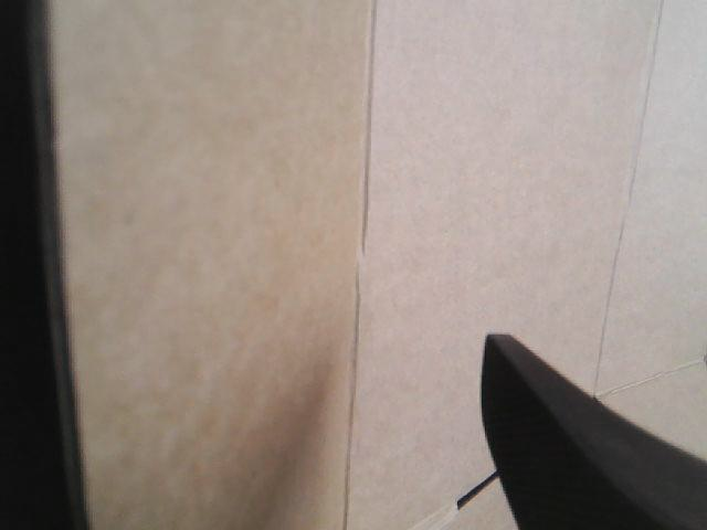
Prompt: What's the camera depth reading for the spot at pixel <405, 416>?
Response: 18.8 centimeters or so.

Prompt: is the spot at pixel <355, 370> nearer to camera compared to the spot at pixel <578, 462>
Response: no

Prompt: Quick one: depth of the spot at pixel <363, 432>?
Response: Its depth is about 17.4 centimeters.

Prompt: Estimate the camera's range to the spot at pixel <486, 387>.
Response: Somewhere near 11.4 centimeters.

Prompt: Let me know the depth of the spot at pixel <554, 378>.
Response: Roughly 9.5 centimeters.

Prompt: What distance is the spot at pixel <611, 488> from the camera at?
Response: Its depth is about 6.4 centimeters.

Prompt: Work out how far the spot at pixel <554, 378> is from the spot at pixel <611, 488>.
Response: Straight line: 3.2 centimeters.

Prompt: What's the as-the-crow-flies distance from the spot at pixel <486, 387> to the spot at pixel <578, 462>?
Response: It's about 4.1 centimeters.

